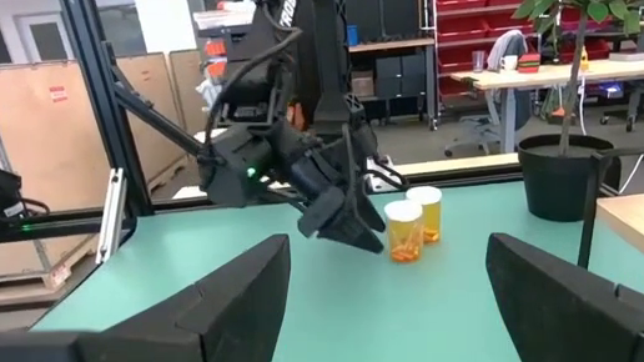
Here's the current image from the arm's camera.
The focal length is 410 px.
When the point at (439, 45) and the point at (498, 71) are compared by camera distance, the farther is the point at (439, 45).
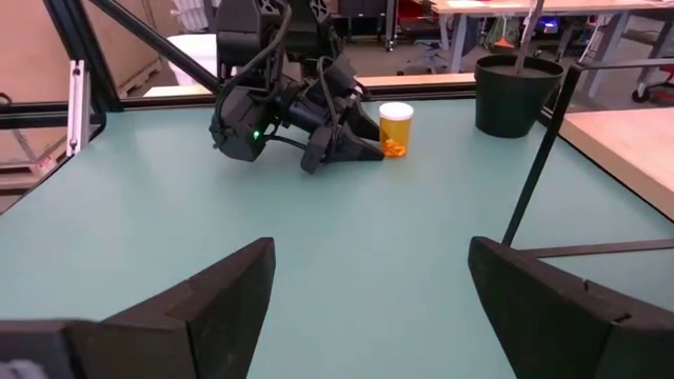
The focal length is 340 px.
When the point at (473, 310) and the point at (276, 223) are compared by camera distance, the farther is the point at (276, 223).
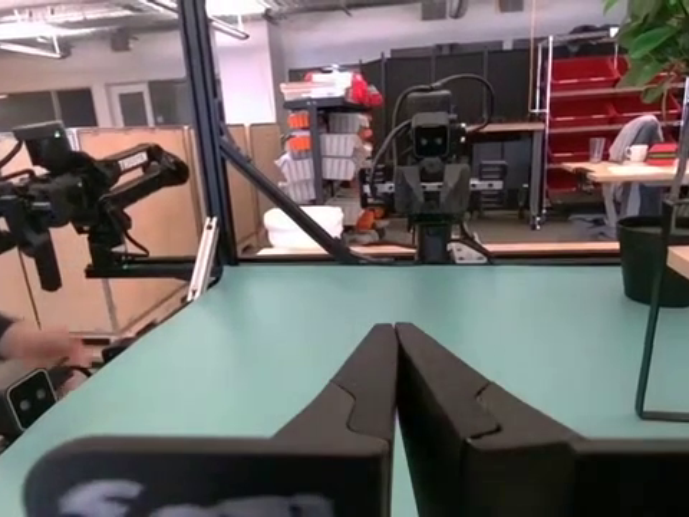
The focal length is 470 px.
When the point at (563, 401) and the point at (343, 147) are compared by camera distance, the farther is the point at (343, 147).
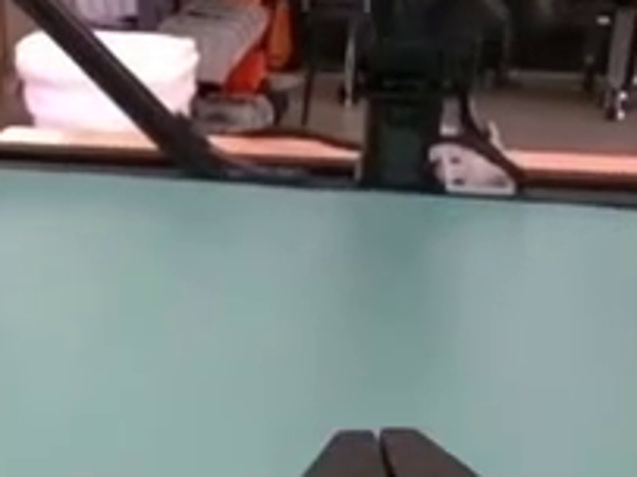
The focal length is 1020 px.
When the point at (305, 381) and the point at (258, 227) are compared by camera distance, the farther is the point at (258, 227).
